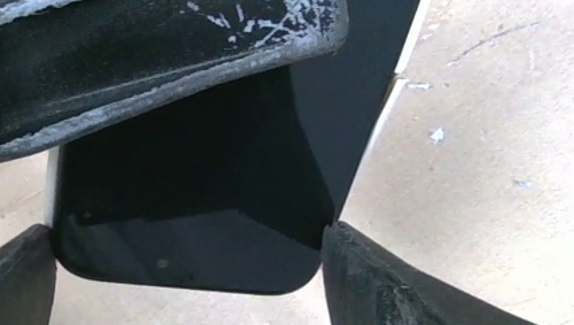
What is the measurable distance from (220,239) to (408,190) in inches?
5.15

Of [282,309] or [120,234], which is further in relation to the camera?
[282,309]

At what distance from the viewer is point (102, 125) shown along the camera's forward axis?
10.3 centimetres

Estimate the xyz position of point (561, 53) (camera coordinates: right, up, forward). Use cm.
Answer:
(10.4, 4.2, 24.4)

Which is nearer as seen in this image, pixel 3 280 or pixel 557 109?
pixel 3 280

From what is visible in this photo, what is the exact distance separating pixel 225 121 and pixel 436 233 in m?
0.146

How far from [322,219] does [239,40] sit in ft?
0.171

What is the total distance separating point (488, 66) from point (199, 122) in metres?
0.159

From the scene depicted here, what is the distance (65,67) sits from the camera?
104 millimetres

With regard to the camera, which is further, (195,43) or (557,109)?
(557,109)

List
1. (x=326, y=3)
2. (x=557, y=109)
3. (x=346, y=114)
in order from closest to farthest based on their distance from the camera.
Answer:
1. (x=326, y=3)
2. (x=346, y=114)
3. (x=557, y=109)

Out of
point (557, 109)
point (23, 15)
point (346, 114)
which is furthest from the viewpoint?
point (557, 109)

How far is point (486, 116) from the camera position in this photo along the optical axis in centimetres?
24.8

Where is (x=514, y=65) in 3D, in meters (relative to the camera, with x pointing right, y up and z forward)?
(0.088, 0.038, 0.247)

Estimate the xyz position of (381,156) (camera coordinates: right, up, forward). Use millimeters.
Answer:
(39, 2, 256)

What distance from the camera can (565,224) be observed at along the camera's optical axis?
0.787 feet

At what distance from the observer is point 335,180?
141 millimetres

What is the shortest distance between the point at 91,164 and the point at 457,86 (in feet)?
0.558

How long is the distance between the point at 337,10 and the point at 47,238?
8.5 cm

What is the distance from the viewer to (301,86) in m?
0.131

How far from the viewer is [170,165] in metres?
0.131

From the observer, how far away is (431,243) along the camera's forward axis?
0.250m

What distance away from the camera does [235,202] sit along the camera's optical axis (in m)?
0.137
